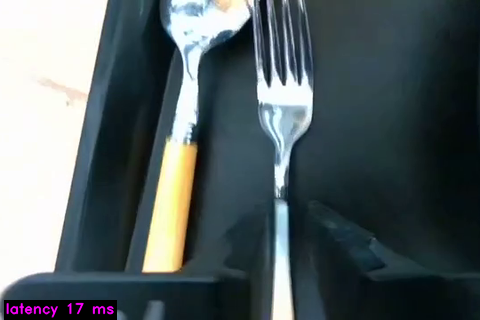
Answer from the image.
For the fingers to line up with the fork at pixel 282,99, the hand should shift 0.1 inches left.
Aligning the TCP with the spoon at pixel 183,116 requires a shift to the left.
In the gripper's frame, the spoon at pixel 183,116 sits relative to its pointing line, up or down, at 1.2 inches up.
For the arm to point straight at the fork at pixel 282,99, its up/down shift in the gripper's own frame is 1.5 inches up.
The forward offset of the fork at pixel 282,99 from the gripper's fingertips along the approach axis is 0.8 inches.
